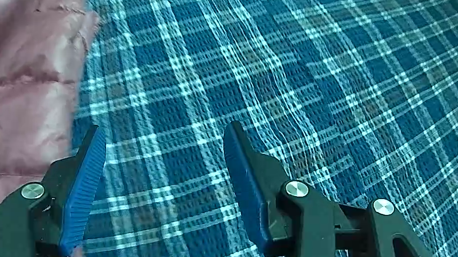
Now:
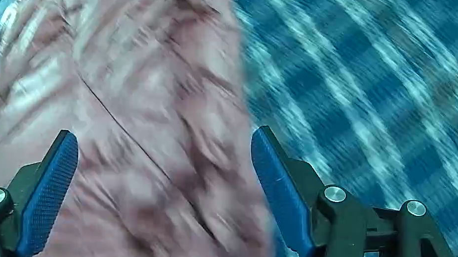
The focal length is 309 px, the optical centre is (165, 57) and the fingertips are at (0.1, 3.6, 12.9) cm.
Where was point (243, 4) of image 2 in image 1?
[131, 24]
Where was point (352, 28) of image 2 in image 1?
[230, 87]
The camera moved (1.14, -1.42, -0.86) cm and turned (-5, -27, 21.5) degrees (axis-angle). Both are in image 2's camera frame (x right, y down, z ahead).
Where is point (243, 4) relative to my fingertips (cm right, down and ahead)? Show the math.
Same point in image 1: (131, 24)
Lens distortion: too large to triangulate
Depth by eye: about 25.3 cm
Right of the camera: about 6.6 cm
Down from the camera: about -4.5 cm
Offset = (right, down, depth) - fingertips = (6.6, -4.5, 25.3) - (0.1, 3.6, 12.9) = (6.5, -8.1, 12.4) cm
Would the fingertips close on that exact spot? no
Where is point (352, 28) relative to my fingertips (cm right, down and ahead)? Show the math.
Same point in image 1: (230, 87)
Lens distortion: too large to triangulate
Depth by eye: about 18.0 cm
Right of the camera: about 12.6 cm
Down from the camera: about -1.9 cm
Offset = (right, down, depth) - fingertips = (12.6, -1.9, 18.0) - (0.1, 3.6, 12.9) = (12.5, -5.5, 5.1) cm
Would the fingertips close on that exact spot? no
